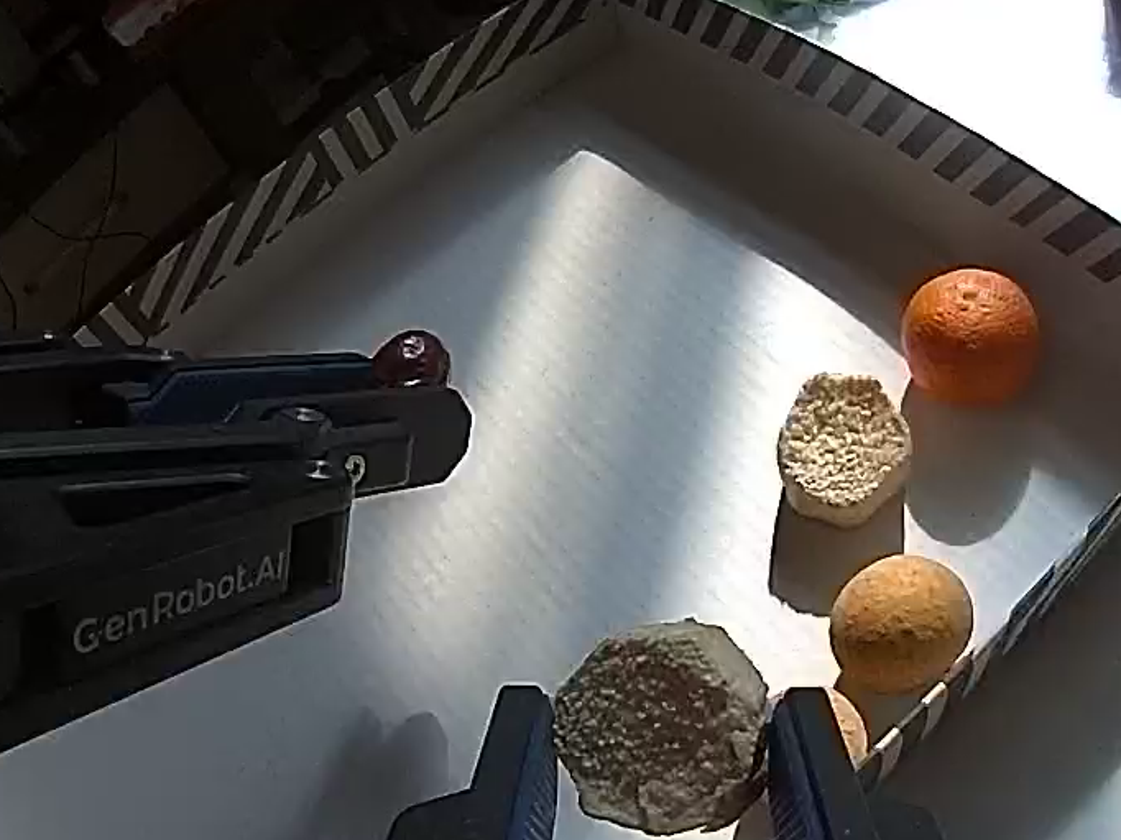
Q: Shifting the rough beige chunk near (656, 724) which way, left or right in the camera view, would widen the horizontal gap between it and the tan round fruit near (903, 613)? Return JSON.
A: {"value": "left"}
Q: To help a person at the camera spot the rough beige chunk near (656, 724), should I tell them it's left or right of the tan round fruit near (903, 613)? Return JSON.
A: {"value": "left"}
Q: Moving straight at a fixed speed, which of the rough beige chunk near (656, 724) or the tan round fruit near (903, 613) would take the camera fewer seconds to touch? Return JSON.
A: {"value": "the rough beige chunk"}
